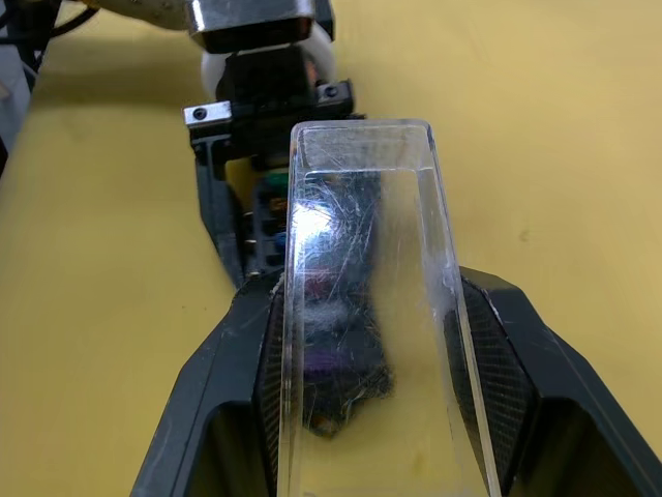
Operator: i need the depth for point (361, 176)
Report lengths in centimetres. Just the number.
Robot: 10.6
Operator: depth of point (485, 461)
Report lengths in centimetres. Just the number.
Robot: 7.0
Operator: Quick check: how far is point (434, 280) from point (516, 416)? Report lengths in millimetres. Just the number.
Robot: 35
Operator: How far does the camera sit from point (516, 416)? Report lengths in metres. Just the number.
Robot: 0.062
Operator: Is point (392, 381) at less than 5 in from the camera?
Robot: yes
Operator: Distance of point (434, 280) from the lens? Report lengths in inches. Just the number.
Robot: 3.6
